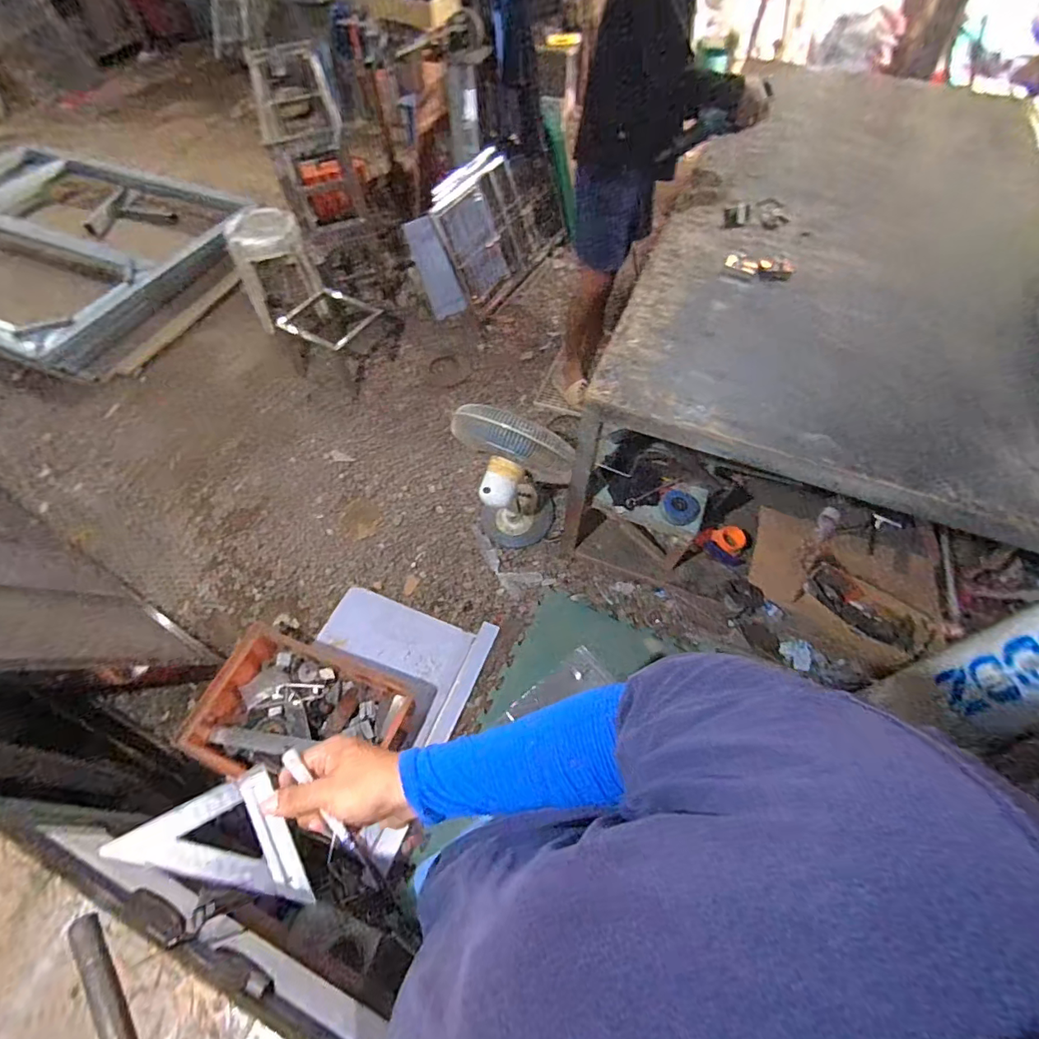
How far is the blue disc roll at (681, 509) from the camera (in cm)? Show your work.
Endpoints: (661, 506), (700, 506)
True size: about 11.8 cm
Size in pixels = 700 - 661 = 39 px
Focal length: about 500 px
Depth = focal length * true size / size in pixels = 500 * 11.8 / 39 = 151.3 cm
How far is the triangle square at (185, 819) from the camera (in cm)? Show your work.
Endpoints: (98, 852), (299, 852)
True size: about 18.1 cm
Size in pixels = 299 - 98 = 201 px
Depth = focal length * true size / size in pixels = 500 * 18.1 / 201 = 45.0 cm
